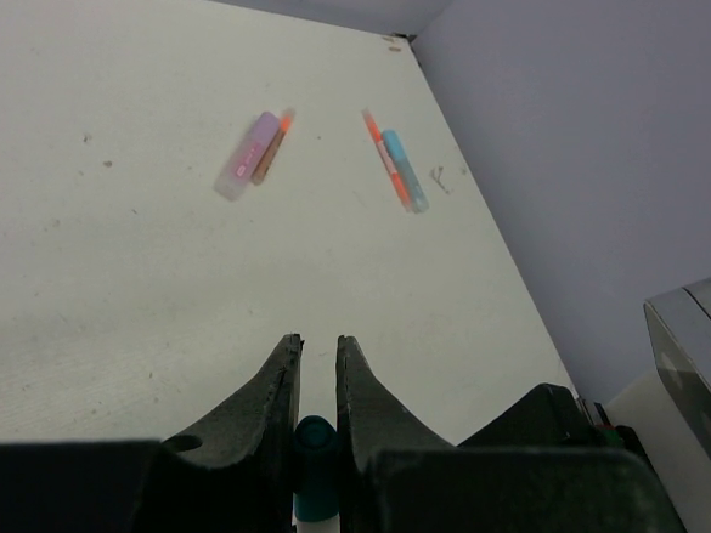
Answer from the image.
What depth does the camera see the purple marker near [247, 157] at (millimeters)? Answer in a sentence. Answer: From the viewpoint of this photo, the purple marker near [247, 157] is 471 mm away.
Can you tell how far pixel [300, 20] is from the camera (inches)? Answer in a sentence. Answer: Pixel [300, 20] is at a depth of 24.9 in.
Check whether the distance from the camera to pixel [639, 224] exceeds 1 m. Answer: No.
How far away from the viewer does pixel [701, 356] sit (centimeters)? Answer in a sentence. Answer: The z-distance from the camera to pixel [701, 356] is 10.3 cm.
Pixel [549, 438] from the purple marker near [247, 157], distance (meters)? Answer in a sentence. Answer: The distance from pixel [549, 438] to the purple marker near [247, 157] is 0.402 m.
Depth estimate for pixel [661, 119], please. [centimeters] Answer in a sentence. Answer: Along the camera's viewing axis, pixel [661, 119] is 60.0 cm out.
